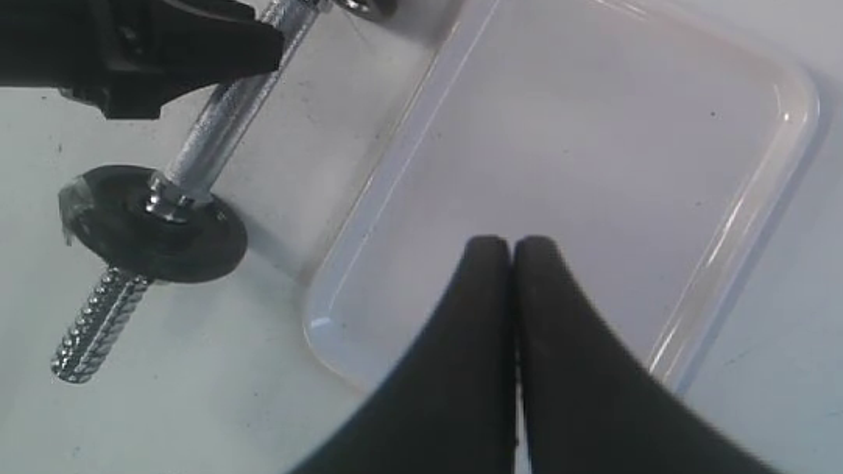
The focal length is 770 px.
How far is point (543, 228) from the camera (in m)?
0.43
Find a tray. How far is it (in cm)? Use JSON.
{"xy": [624, 108], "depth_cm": 43.3}
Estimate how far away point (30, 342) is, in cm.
47.5
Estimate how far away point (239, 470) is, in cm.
43.3
